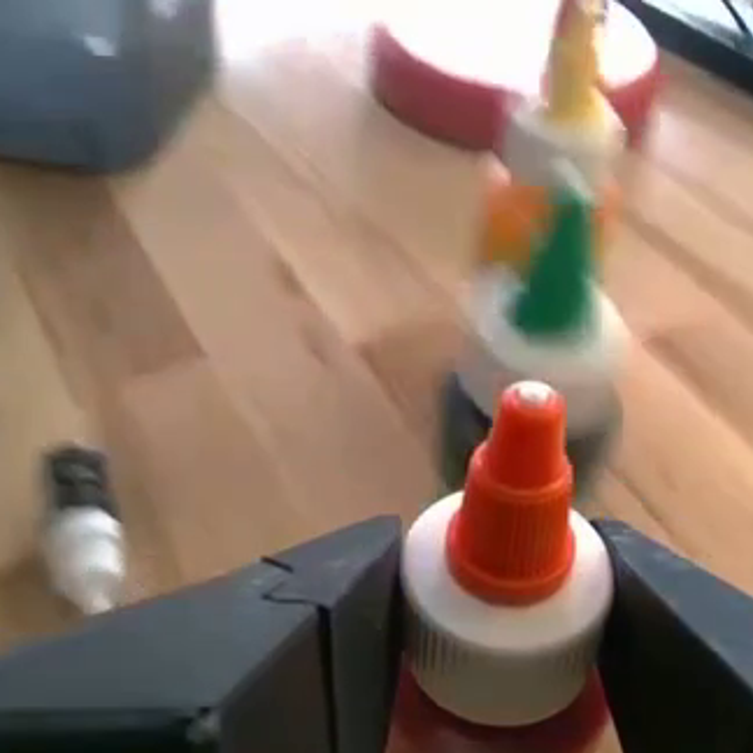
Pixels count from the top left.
* **longest side of the orange cap at pixel (x=514, y=524):** 2.4 centimetres.
* **the orange cap at pixel (x=514, y=524) aperture needed:** 1.2 centimetres.
* **depth reading for the orange cap at pixel (x=514, y=524):** 8.2 centimetres.
